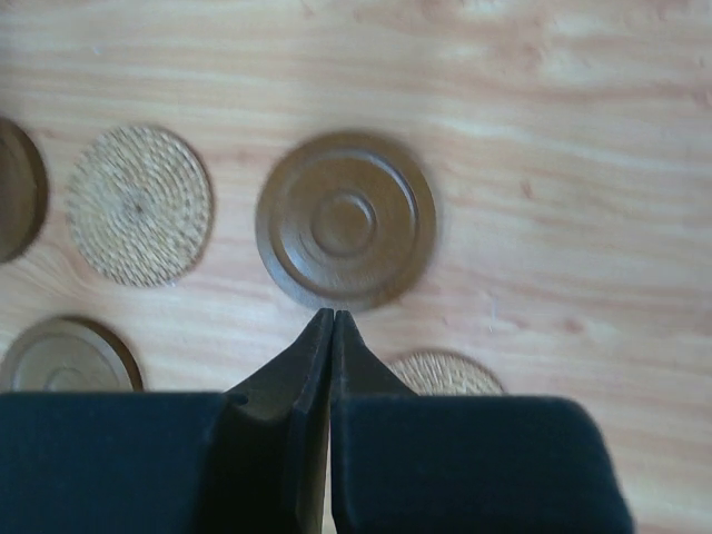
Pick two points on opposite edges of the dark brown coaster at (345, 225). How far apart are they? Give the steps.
Real span ≈ 10.9 cm
Opposite edges: (256, 221), (435, 221)
Span in pixels = 435 - 256 = 179 px
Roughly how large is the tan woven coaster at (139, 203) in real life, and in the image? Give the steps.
Real span ≈ 10.6 cm
Opposite edges: (140, 126), (140, 285)
Span in pixels = 285 - 126 = 159 px
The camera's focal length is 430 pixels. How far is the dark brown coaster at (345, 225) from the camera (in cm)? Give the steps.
Distance from the camera = focal length * real span / span in pixels = 430 * 10.9 / 179 = 26.2 cm
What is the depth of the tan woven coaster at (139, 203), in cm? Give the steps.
Distance from the camera = focal length * real span / span in pixels = 430 * 10.6 / 159 = 28.7 cm
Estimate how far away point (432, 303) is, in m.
0.26
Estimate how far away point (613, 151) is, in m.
0.24
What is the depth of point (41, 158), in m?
0.30
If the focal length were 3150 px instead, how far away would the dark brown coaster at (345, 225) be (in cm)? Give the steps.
Distance from the camera = focal length * real span / span in pixels = 3150 * 10.9 / 179 = 191.8 cm
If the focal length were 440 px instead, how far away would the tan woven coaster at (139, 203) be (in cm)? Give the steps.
Distance from the camera = focal length * real span / span in pixels = 440 * 10.6 / 159 = 29.3 cm
